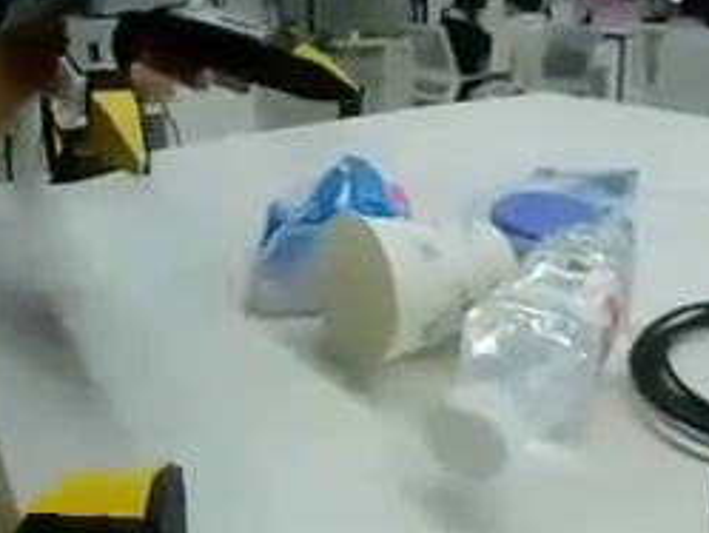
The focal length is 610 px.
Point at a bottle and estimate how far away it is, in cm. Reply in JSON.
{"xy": [542, 334], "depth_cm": 22.6}
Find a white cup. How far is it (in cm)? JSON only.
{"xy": [402, 280], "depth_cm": 25.5}
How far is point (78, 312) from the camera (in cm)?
32.0
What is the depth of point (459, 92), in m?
3.77
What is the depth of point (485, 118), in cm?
99.5
